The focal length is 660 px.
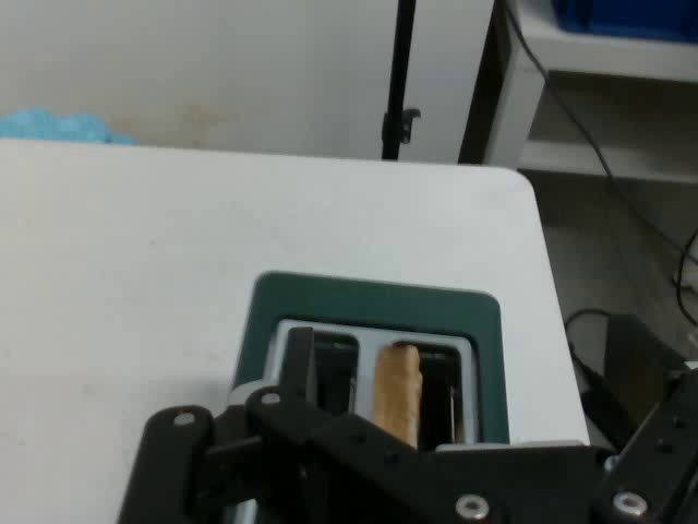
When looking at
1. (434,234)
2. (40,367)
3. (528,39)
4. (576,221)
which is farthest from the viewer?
(576,221)

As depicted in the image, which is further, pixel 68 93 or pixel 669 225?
pixel 669 225

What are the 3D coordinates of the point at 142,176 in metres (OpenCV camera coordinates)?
(-0.188, -0.077, 0.601)

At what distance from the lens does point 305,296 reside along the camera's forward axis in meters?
0.324

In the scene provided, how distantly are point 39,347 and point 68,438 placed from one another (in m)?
0.079

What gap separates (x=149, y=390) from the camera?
1.504ft

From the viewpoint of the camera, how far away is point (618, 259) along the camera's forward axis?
1.347m

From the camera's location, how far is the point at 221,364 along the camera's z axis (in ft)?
1.558

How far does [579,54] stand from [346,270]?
623 mm

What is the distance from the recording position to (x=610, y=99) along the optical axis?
134.9 centimetres

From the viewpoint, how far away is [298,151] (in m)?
1.153

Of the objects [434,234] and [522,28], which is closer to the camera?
[434,234]

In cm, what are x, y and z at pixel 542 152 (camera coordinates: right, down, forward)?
(35.9, -20.3, 123.3)

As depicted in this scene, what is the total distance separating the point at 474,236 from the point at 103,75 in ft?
2.385

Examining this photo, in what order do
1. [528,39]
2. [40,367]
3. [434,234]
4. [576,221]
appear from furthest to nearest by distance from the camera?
[576,221]
[528,39]
[434,234]
[40,367]

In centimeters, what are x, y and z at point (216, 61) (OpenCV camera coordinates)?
(-20.5, -30.7, 102.0)

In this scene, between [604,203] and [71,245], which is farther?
[604,203]

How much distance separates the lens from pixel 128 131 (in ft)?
3.664

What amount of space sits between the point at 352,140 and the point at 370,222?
58.3 centimetres

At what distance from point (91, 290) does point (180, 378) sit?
0.110 metres

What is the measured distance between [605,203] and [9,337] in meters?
1.283

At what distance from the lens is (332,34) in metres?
0.988

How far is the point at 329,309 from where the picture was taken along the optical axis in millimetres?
318
